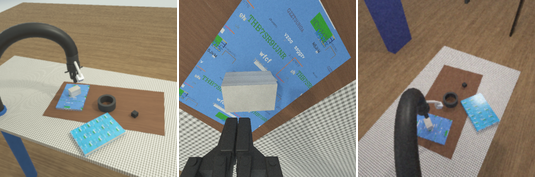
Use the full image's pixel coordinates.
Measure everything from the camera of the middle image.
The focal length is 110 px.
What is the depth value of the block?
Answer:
13.6 centimetres
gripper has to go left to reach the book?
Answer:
no
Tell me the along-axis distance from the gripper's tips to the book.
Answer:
9.8 centimetres
